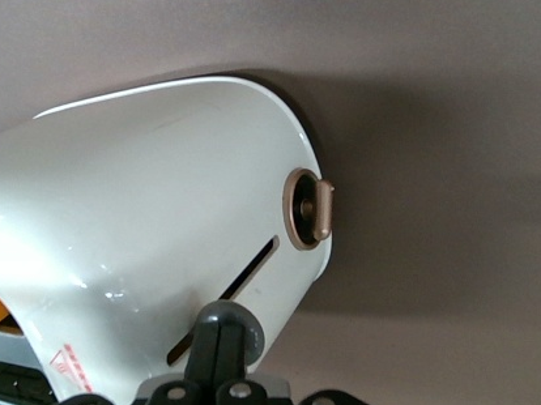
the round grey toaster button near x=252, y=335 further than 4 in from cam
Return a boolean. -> true
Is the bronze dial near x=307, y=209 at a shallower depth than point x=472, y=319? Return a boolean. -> true
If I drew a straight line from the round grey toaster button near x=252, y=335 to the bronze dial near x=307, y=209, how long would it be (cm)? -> approx. 10.1 cm
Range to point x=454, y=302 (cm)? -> approx. 28.4 cm
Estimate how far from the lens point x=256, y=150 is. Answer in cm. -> approx. 22.6 cm
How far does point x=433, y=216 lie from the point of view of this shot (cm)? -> approx. 26.5 cm
